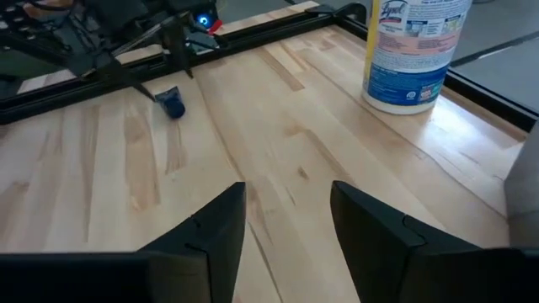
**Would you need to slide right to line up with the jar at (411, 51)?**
Yes

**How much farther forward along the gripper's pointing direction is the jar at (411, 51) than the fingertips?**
248 millimeters

